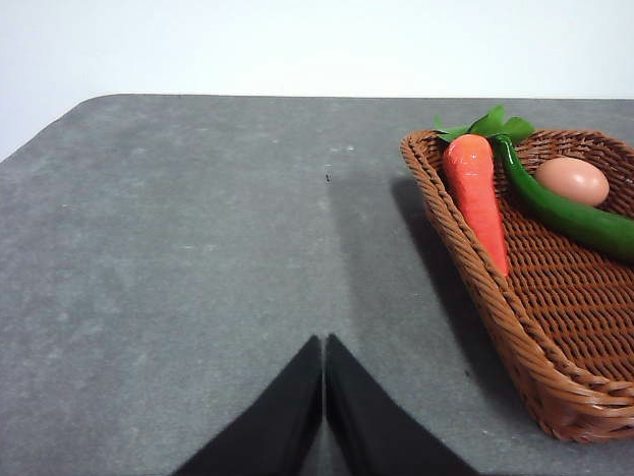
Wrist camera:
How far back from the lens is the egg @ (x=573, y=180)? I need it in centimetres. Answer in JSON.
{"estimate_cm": 37.8}

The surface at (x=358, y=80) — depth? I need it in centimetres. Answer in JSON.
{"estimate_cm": 70.1}

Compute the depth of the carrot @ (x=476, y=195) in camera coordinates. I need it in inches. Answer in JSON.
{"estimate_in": 13.6}

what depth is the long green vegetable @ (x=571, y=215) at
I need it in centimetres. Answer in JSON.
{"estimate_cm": 35.7}

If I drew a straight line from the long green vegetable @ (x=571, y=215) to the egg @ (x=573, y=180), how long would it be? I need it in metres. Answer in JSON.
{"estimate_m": 0.039}

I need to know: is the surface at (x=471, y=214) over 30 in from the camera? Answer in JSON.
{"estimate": false}

